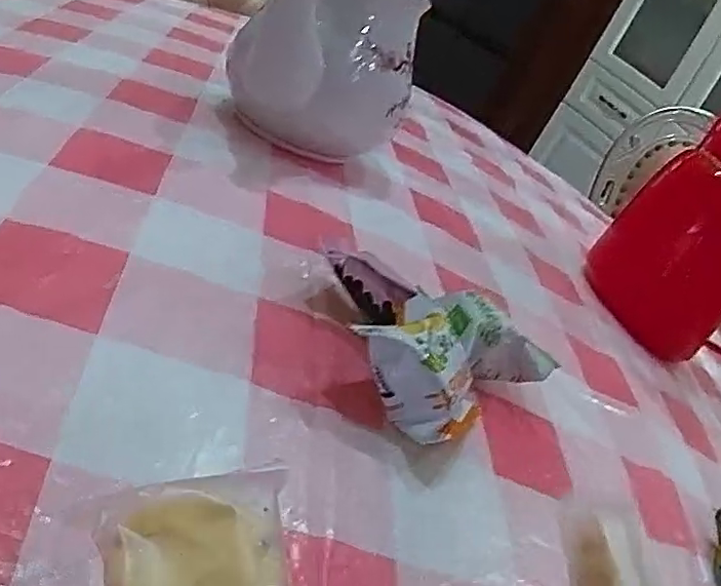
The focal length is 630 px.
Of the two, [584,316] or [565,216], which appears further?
[565,216]

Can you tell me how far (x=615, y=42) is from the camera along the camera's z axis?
2.02 m

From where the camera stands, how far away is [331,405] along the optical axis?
0.746ft

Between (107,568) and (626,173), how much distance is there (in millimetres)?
1282

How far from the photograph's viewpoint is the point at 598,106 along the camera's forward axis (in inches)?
82.68

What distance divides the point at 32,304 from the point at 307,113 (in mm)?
239

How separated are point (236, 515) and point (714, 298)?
0.51 metres

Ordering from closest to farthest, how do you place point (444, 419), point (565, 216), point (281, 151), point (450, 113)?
1. point (444, 419)
2. point (281, 151)
3. point (565, 216)
4. point (450, 113)

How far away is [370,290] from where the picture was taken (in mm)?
265

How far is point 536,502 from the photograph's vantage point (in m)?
0.25

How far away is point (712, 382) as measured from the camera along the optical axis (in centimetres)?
58.2

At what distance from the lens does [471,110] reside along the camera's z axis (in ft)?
8.19

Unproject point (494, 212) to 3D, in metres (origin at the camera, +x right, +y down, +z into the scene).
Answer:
(0.120, -0.074, 0.553)

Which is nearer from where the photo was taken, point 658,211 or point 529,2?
point 658,211

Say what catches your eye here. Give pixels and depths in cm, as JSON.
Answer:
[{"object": "white teapot", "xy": [324, 63], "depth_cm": 37.3}, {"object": "red thermos jug", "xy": [693, 242], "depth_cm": 48.5}]

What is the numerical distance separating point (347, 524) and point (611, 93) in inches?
87.87

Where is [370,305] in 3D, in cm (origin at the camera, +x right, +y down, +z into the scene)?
(0.4, 0.5, 26.4)

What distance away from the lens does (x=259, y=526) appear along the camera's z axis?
0.375ft
